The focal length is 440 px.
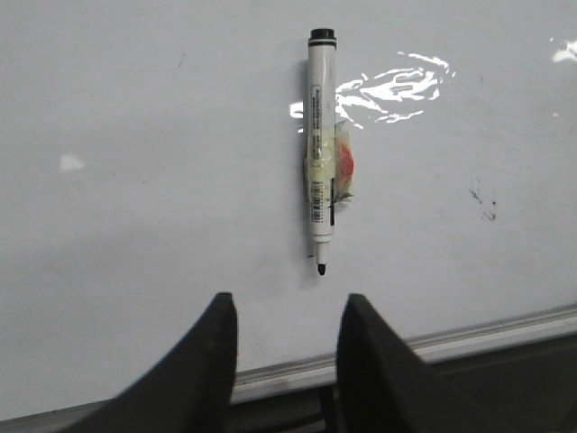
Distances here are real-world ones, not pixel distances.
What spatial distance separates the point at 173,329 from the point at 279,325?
2.67 inches

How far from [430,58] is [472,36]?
2.7cm

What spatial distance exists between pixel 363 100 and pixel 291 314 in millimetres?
142

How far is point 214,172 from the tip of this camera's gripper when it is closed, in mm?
166

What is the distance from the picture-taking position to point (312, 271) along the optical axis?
0.931 ft

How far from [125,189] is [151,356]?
0.109 meters

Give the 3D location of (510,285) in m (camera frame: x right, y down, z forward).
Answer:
(0.145, 0.057, 0.293)

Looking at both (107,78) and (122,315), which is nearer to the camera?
(107,78)

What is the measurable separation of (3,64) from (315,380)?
0.268 metres

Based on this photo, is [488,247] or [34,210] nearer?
[34,210]

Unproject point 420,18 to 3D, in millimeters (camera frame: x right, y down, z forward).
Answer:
(76, -104, 259)

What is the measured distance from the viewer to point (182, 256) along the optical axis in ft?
0.908

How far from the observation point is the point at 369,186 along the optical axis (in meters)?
0.275

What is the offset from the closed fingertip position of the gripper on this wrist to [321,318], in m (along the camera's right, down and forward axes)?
(0.022, 0.046, 0.175)

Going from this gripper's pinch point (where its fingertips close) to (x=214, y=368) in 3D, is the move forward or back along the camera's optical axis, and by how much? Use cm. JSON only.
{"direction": "back", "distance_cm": 3.5}

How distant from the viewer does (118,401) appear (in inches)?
2.64

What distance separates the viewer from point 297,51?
25.9 centimetres

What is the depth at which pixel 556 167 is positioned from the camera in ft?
0.917

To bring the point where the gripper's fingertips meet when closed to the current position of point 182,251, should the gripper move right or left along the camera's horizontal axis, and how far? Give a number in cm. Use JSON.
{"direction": "left", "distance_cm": 6.6}

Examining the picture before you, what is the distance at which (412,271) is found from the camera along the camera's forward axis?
11.31 inches

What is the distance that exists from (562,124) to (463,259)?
0.331 ft

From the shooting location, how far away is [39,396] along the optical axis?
0.937ft

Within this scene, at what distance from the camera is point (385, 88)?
0.869 ft

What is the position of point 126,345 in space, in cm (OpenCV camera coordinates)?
(-10.3, 9.3, 28.4)
